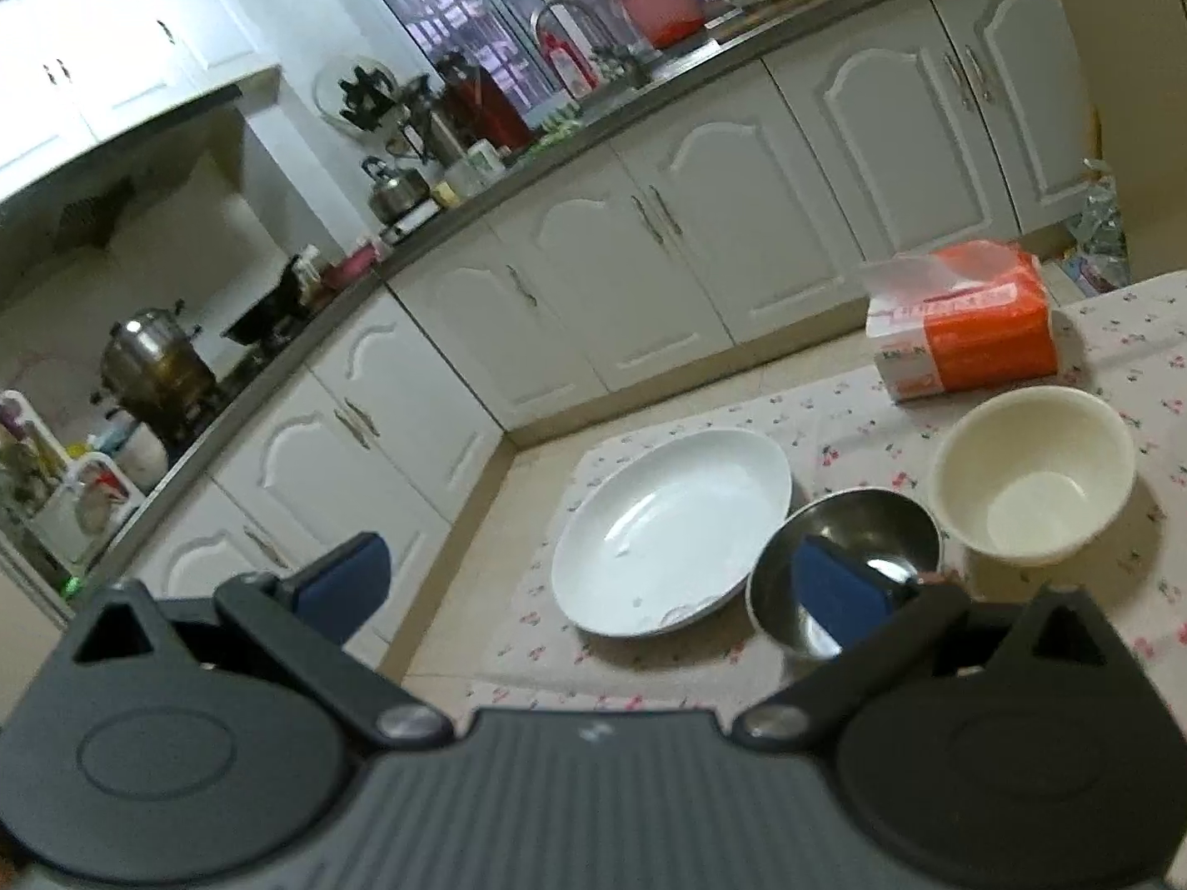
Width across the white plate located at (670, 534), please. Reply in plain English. About 17.9 cm, judging by the image.
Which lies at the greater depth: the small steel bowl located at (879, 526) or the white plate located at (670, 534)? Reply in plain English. Looks like the white plate.
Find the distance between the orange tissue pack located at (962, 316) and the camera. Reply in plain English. The camera is 32.8 cm from the orange tissue pack located at (962, 316).
